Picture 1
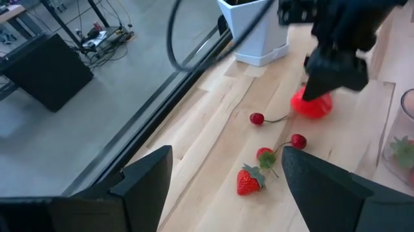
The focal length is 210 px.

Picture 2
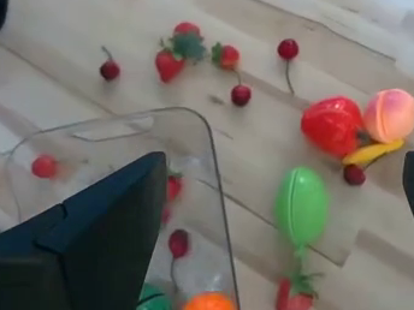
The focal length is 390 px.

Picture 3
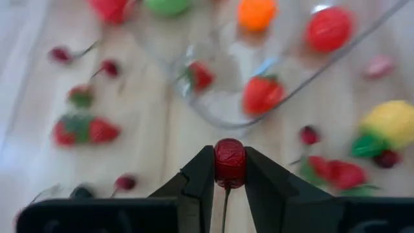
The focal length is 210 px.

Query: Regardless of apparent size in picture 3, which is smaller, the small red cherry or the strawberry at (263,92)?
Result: The small red cherry
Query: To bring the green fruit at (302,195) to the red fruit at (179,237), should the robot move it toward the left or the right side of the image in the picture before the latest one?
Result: Left
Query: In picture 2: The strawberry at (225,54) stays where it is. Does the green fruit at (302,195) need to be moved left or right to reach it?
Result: Left
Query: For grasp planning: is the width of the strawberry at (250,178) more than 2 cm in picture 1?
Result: Yep
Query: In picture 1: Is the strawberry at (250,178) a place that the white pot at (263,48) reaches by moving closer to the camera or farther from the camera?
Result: Closer
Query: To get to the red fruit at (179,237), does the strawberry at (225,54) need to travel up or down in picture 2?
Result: Down
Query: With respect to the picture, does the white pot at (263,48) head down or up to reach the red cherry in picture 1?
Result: Down
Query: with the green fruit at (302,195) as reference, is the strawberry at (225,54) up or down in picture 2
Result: Up
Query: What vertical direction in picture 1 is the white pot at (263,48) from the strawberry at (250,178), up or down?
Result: Up
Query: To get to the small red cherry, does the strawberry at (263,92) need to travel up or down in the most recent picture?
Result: Down
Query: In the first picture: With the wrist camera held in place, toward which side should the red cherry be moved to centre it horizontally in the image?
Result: Left
